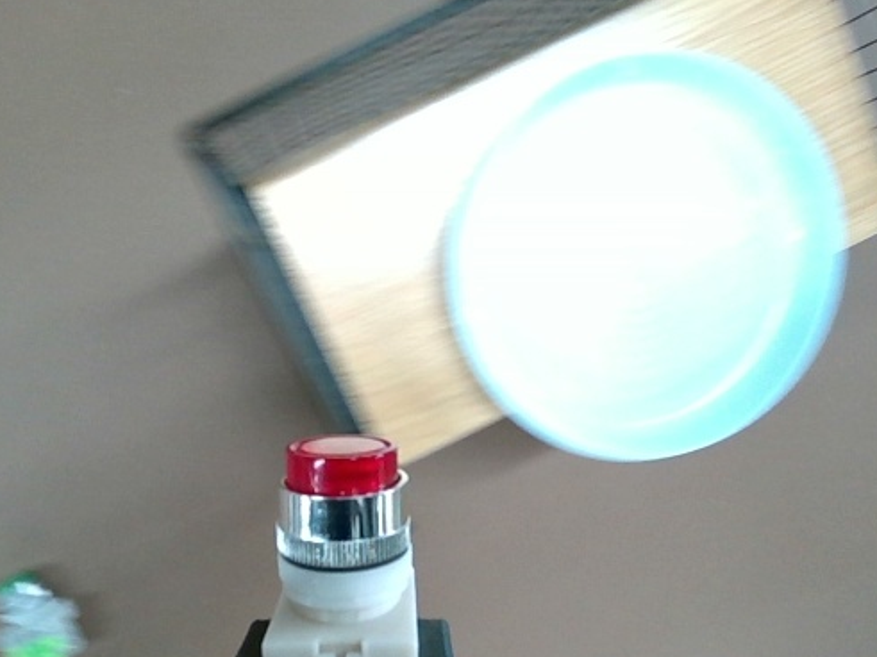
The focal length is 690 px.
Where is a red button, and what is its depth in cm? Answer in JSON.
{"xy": [338, 466], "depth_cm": 13.8}
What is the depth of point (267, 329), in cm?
48.4
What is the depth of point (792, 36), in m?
0.330
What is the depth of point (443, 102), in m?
0.314
